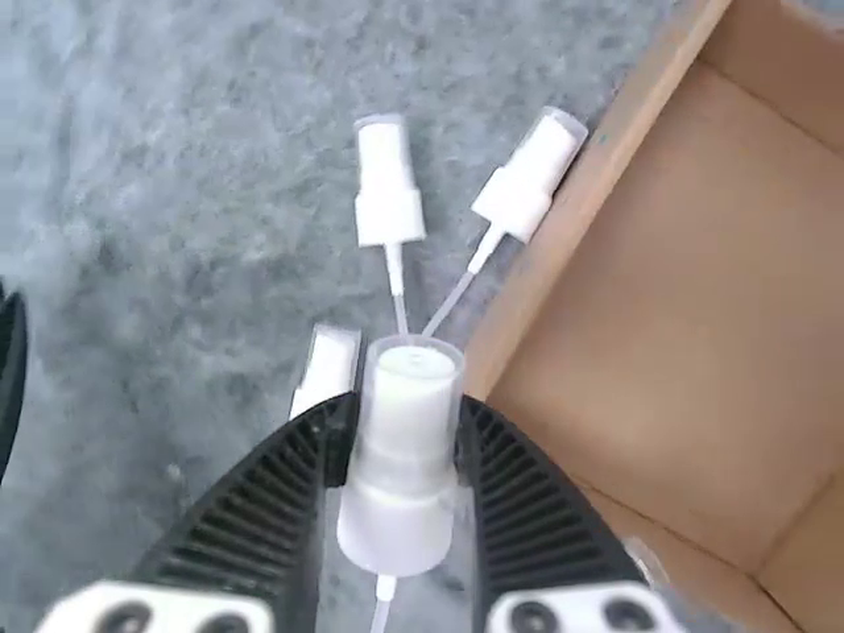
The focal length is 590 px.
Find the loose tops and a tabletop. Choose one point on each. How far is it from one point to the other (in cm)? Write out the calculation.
Loose tops: at (389, 198), depth: about 22.4 cm
Tabletop: at (160, 198), depth: about 23.4 cm
Difference in the image plane: about 9.0 cm
Depth difference = 23.4 - 22.4 = 1.0 cm
Total distance = sqrt(difference in the image plane^2 + depth difference^2) = sqrt(9.0^2 + 1.0^2) = 9.1 cm
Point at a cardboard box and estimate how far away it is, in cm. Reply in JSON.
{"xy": [686, 303], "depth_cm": 23.9}
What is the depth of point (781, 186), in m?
0.24
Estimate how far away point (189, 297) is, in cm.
23.8
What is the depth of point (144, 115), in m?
0.23
